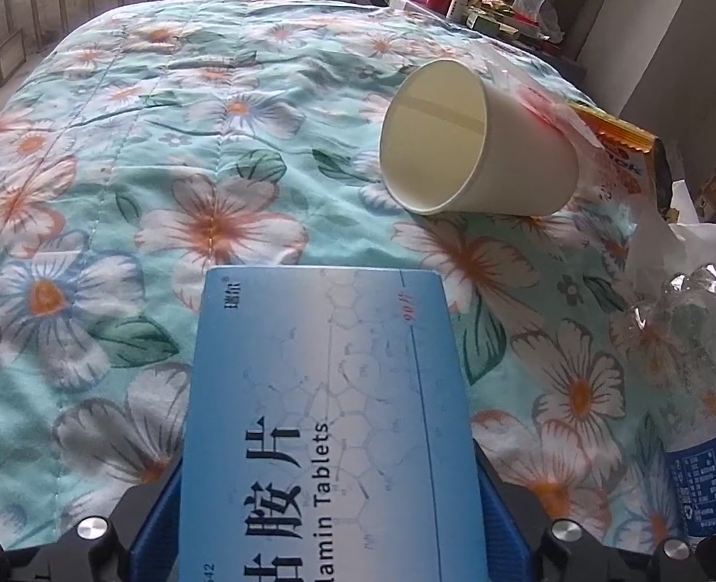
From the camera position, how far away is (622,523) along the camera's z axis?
0.397 feet

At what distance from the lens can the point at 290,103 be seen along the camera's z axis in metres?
0.228

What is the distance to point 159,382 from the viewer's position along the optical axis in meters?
0.118

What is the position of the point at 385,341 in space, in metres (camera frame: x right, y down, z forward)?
(0.006, 0.012, 0.095)

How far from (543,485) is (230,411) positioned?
10.8 cm

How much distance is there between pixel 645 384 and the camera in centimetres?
16.6

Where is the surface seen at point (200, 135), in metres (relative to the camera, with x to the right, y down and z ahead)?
(-0.079, -0.083, 0.195)

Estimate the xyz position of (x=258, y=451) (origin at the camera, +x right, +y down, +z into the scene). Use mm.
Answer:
(-19, 31, 74)

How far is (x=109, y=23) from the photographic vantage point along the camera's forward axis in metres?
0.290

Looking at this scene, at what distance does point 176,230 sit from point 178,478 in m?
0.107

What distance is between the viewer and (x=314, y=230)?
0.166 meters

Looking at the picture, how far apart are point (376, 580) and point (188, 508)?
1.49 inches

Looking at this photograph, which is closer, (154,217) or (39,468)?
(39,468)

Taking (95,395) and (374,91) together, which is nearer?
(95,395)

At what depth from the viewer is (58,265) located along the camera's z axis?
0.132 m

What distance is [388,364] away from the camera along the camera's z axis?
92mm

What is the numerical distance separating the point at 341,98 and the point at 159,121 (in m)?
0.111

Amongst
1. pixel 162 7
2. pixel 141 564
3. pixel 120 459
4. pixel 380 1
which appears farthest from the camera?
pixel 380 1

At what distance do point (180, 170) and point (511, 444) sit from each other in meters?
0.177

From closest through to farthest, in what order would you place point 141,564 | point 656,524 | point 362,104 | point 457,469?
point 141,564 → point 457,469 → point 656,524 → point 362,104

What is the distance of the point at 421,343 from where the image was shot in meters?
0.098

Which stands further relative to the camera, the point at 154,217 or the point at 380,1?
the point at 380,1

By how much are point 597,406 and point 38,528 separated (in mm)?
208
